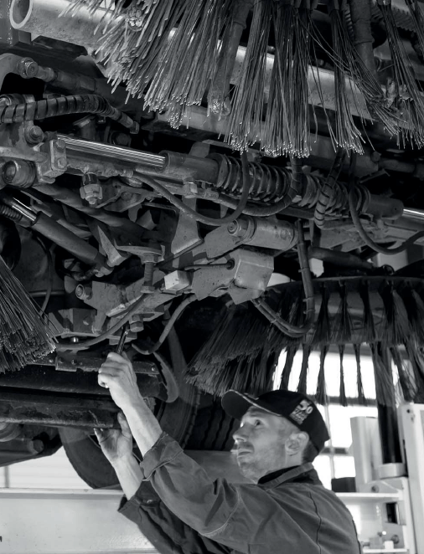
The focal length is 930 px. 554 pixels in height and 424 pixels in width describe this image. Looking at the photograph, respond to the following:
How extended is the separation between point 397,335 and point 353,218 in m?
0.61

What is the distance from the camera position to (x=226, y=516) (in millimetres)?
2338

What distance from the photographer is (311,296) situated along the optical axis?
261 cm

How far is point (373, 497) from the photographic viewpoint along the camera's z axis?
3687 mm

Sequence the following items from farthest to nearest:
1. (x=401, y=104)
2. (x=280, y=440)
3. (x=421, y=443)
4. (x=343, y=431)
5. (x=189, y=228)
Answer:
(x=343, y=431)
(x=421, y=443)
(x=280, y=440)
(x=189, y=228)
(x=401, y=104)

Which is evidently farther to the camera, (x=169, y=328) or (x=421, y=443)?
(x=421, y=443)

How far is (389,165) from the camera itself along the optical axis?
254cm

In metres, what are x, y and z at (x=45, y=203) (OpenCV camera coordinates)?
(-0.42, -0.19, 2.36)

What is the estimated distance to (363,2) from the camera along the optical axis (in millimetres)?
1961

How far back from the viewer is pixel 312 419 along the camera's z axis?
9.57 feet

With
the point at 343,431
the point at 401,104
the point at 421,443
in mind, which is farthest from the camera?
the point at 343,431

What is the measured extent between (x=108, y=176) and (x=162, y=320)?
3.30 feet

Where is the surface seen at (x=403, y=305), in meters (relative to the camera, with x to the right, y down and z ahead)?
(0.58, 0.09, 2.83)

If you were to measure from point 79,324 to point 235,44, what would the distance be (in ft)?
3.69

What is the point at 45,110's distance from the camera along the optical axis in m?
1.89

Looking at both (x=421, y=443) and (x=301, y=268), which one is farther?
(x=421, y=443)

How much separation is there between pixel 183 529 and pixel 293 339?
670 millimetres

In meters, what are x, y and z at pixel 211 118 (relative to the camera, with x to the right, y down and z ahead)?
(0.00, -0.36, 2.11)

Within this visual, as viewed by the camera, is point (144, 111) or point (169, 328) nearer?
point (144, 111)

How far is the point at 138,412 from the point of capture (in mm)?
2470

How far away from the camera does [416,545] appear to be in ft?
11.9

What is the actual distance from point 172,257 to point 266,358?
656 mm

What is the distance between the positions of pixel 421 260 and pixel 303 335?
1.56 ft
